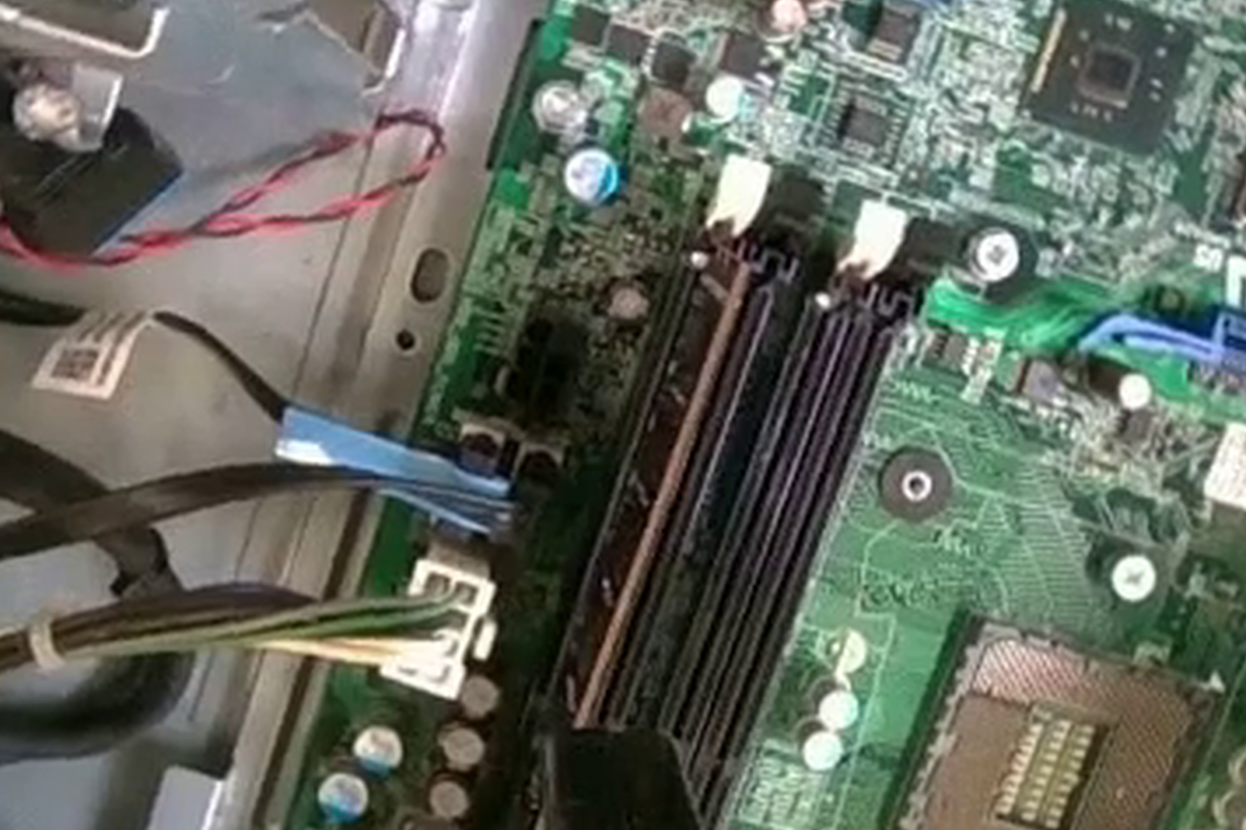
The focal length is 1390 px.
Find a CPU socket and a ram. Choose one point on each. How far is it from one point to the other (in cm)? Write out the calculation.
CPU socket: at (1041, 772), depth ≈ 23.1 cm
Ram: at (666, 492), depth ≈ 21.0 cm
Gap in the image plane ≈ 8.2 cm
Depth gap = 23.1 - 21.0 = 2.1 cm
Total distance = sqrt(gap in the image plane^2 + depth gap^2) = sqrt(8.2^2 + 2.1^2) = 8.5 cm
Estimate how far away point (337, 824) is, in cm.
22.9
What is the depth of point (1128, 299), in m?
0.22
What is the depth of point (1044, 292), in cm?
22.2
